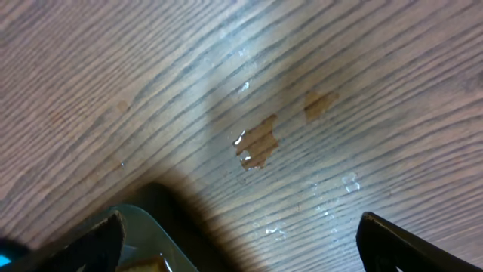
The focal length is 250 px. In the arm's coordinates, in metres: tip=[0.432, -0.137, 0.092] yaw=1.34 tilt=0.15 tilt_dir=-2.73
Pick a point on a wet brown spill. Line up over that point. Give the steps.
Wet brown spill: pixel (257, 140)
Going straight down, the gripper lands at: (251, 141)
Offset right in the image ≈ 0.004 m
Offset up in the image ≈ 0.000 m
Image right, in the arm's axes = (cos(yaw), sin(yaw)) = (cos(1.34), sin(1.34)) = (0.229, 0.973)
Image up, in the arm's axes = (-sin(yaw), cos(yaw)) = (-0.973, 0.229)
Move = offset right · image right + offset up · image up = 0.004 · (0.229, 0.973) + 0.000 · (-0.973, 0.229) = (0.001, 0.004) m
Goal = tip + move = (0.432, -0.137) + (0.001, 0.004) = (0.433, -0.133) m
Length of the move = √(0.001² + 0.004²) = 0.004 m
Lined up before the move (within 0.02 m)? 0.004 < 0.02, so yes
